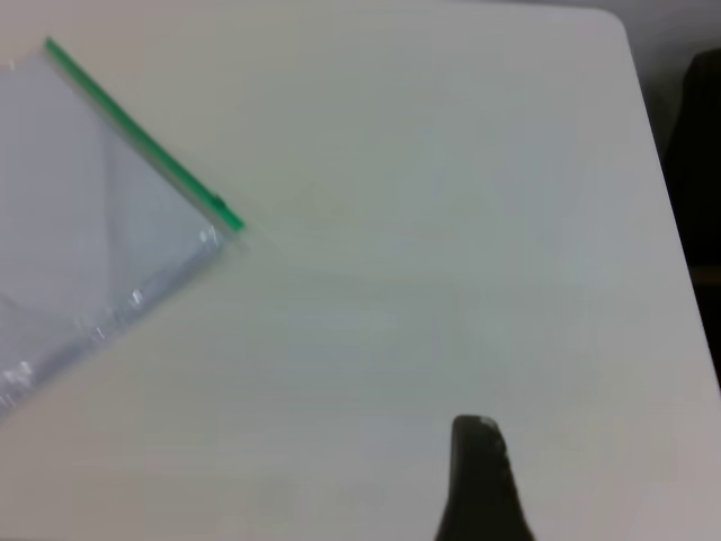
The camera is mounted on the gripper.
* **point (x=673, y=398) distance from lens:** 49.8 centimetres
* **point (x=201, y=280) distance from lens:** 54.7 centimetres
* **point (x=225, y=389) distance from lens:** 49.9 centimetres
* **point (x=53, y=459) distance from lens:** 47.4 centimetres
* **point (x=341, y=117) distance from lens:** 63.7 centimetres
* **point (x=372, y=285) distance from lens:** 54.4 centimetres
